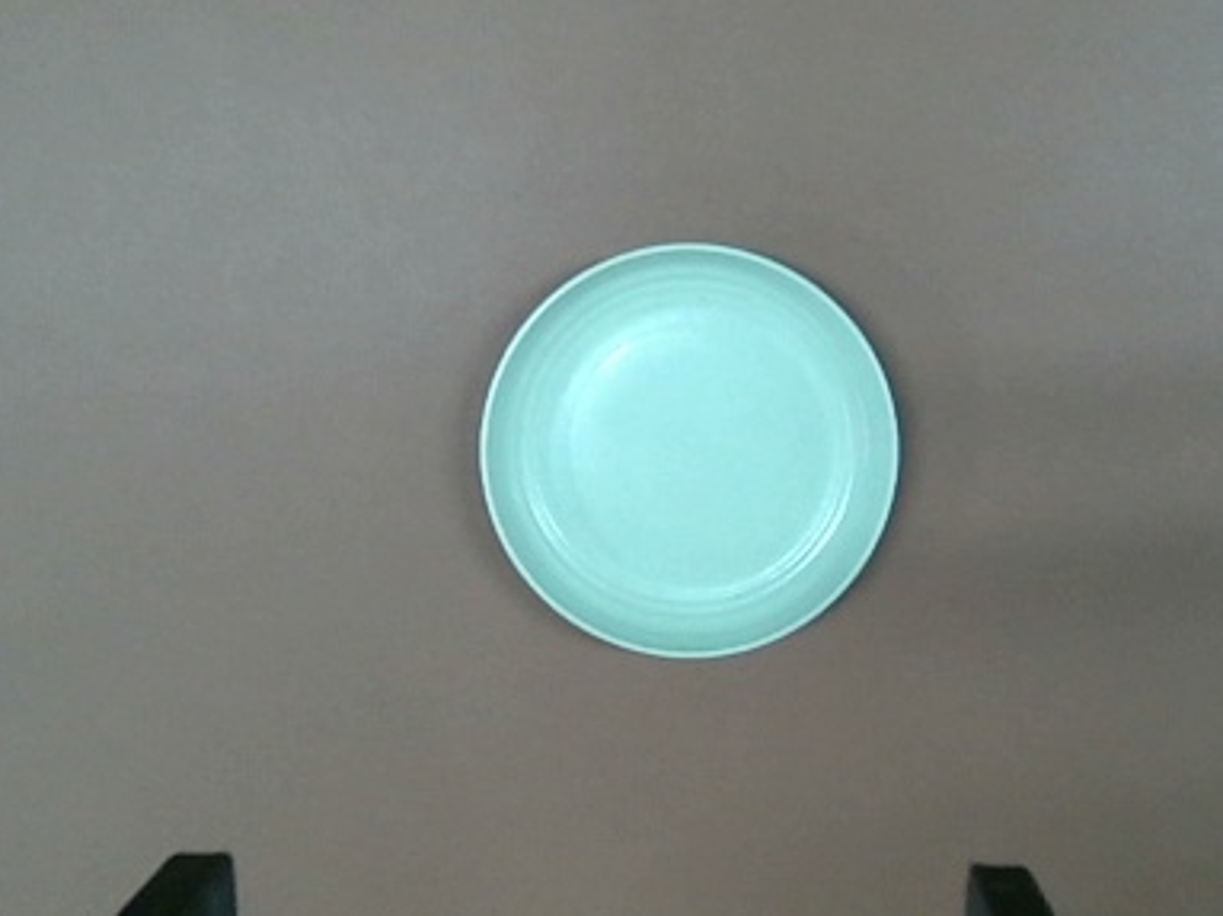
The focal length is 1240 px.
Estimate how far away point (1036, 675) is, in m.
0.634
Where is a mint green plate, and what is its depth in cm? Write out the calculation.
Pixel: (688, 432)
Opposite edges: (483, 451), (898, 451)
Size in pixels = 898 − 483 = 415 px
Real size ≈ 19.9 cm
Distance from the camera = focal length × real size / size in pixels = 1240 × 19.9 / 415 = 59.5 cm
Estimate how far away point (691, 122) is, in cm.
59.5
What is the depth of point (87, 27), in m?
0.589
